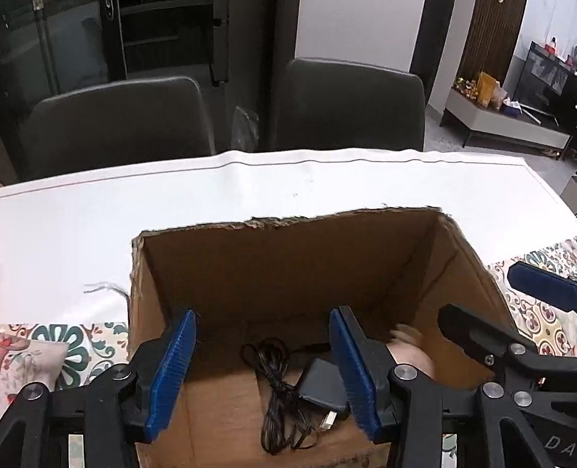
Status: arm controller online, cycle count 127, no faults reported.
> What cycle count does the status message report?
The reported cycle count is 127.
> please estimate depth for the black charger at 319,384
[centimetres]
about 23.7 centimetres
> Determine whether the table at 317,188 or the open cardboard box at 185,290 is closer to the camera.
the open cardboard box
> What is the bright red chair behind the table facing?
No red chair is visible; the chairs behind the table are dark.
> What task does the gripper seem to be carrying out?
It seems to be putting items into a container or taking them out.
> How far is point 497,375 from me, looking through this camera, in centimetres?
about 8.7 centimetres
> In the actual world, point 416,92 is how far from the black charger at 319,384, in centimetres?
about 71.6 centimetres
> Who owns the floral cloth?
Can't tell from the photo.
